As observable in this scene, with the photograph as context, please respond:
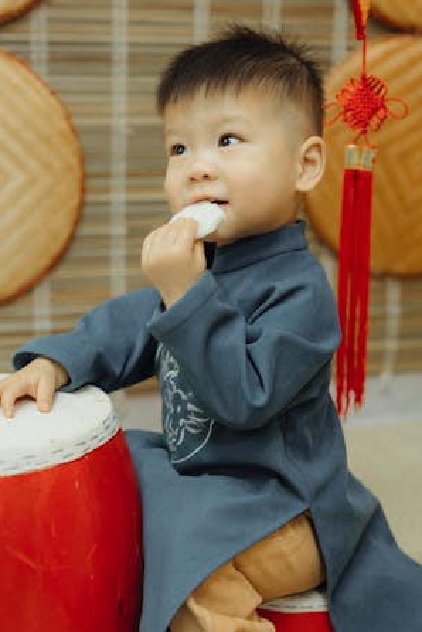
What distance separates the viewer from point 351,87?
3.88 ft

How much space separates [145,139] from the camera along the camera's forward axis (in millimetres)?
1705

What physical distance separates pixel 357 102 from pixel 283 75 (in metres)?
0.18

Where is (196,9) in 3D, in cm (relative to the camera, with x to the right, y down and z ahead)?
(-2, -51, 169)

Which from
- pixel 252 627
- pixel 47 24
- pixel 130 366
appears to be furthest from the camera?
pixel 47 24

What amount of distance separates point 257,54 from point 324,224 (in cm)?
80

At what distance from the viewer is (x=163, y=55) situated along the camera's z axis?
1691 millimetres

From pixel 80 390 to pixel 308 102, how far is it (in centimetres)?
38

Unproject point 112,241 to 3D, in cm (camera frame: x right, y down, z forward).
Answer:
(-17, -13, 173)

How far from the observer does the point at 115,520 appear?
3.08ft

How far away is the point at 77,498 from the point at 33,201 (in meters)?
0.85

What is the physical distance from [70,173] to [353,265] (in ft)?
2.06

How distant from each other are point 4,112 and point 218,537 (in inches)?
35.6

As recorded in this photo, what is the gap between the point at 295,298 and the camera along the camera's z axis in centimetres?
99

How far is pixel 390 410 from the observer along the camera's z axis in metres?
1.95

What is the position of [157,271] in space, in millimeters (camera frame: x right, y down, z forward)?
(-49, -41, 930)

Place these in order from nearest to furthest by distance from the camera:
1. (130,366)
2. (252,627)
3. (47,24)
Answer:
(252,627) → (130,366) → (47,24)

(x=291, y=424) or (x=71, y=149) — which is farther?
(x=71, y=149)

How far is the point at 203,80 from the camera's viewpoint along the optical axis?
102cm

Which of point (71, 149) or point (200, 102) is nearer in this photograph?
point (200, 102)

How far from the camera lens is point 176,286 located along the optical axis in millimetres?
933

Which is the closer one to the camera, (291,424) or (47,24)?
(291,424)

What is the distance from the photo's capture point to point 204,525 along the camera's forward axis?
96cm
